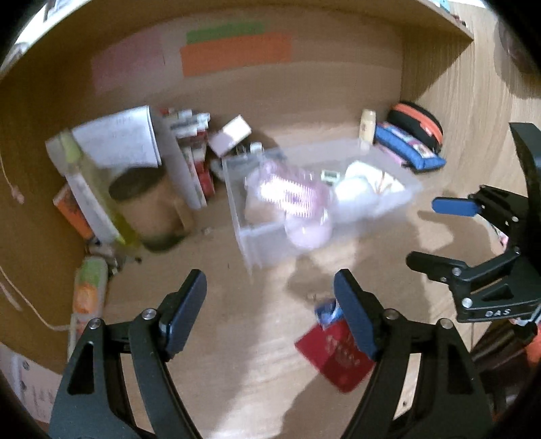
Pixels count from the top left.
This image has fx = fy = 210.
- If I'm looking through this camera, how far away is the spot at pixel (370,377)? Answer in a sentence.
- Measured from the camera, the spot at pixel (370,377) is 138 mm away.
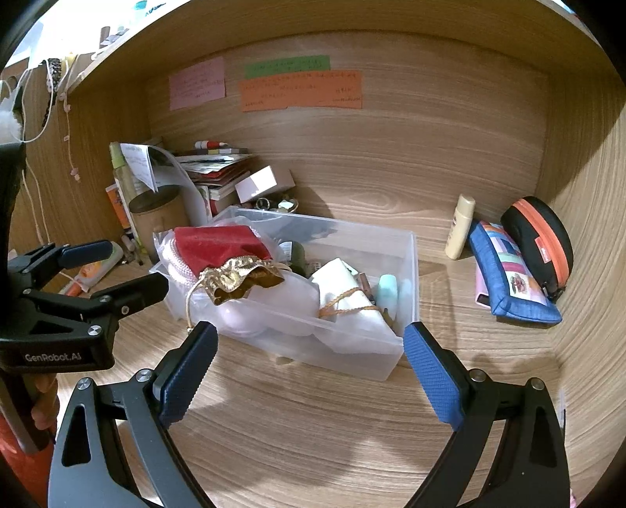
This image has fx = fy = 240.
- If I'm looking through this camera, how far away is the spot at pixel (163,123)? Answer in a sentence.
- Measured from the camera, the spot at pixel (163,123) is 393 mm away.
